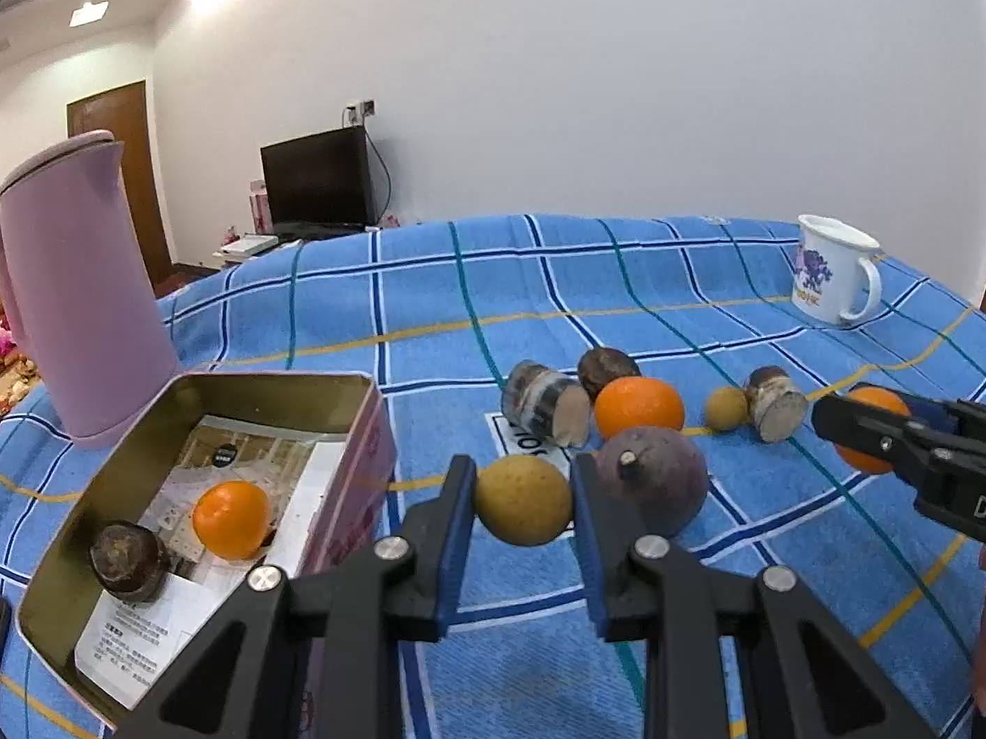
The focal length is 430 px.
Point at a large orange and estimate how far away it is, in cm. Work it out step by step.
Location: (632, 401)
Edge pixels: (593, 410), (680, 399)
Span in pixels = √((680 − 593)² + (410 − 399)²) = 88 px
True span ≈ 4.5 cm
Depth = focal length × true span ÷ span in pixels = 430 × 4.5 ÷ 88 = 22.0 cm
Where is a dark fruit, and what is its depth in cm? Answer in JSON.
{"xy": [652, 467], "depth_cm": 15.6}
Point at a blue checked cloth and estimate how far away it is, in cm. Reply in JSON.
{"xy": [521, 699], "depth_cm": 11.3}
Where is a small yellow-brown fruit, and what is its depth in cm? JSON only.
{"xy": [525, 501], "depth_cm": 10.3}
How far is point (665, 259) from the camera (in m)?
0.409
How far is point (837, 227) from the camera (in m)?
0.357
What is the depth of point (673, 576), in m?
0.068
